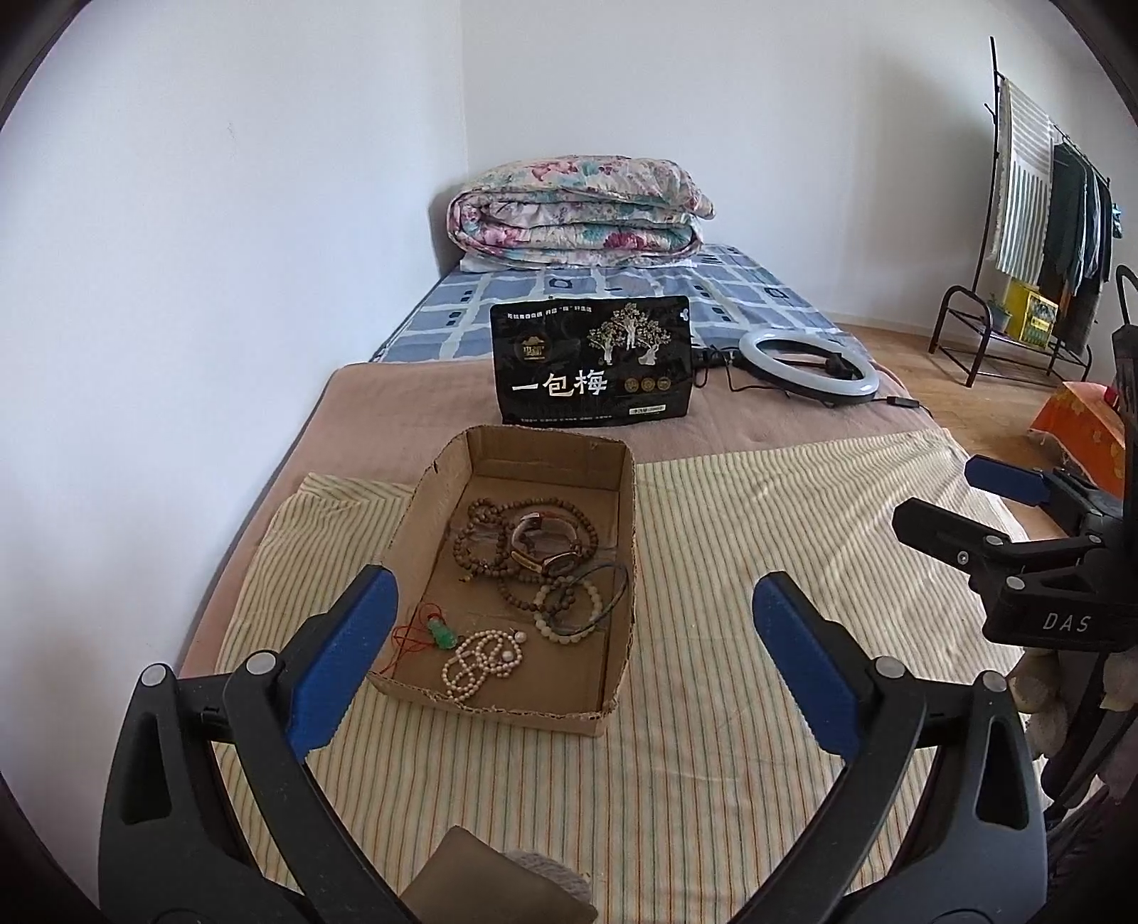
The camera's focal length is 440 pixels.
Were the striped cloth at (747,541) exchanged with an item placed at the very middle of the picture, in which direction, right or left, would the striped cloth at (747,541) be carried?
Left.
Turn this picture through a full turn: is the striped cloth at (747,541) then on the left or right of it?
Right.
